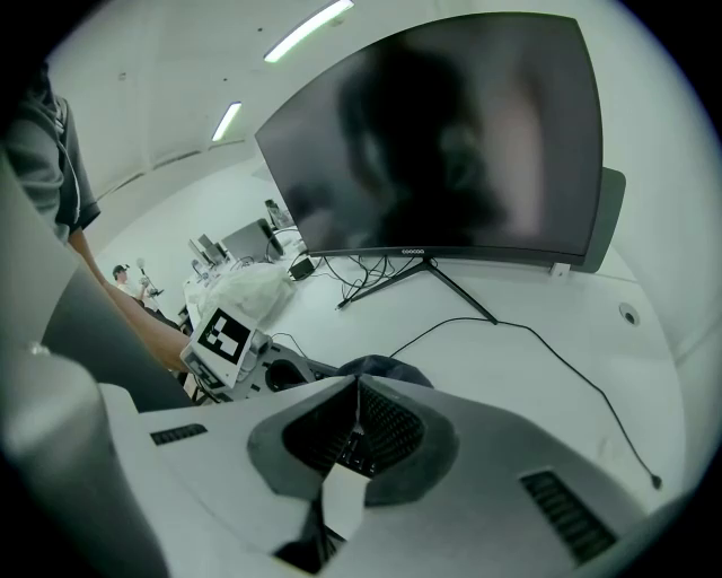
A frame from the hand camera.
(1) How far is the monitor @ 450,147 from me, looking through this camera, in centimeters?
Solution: Approximately 18.1 centimeters.
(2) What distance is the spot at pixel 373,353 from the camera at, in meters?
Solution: Roughly 0.313 meters.
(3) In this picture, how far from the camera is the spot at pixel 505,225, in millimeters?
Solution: 208 millimeters.
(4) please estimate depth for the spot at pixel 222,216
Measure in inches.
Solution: Roughly 120.2 inches.
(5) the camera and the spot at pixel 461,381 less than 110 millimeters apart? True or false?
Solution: false
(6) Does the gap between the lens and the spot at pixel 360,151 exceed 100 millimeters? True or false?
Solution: true
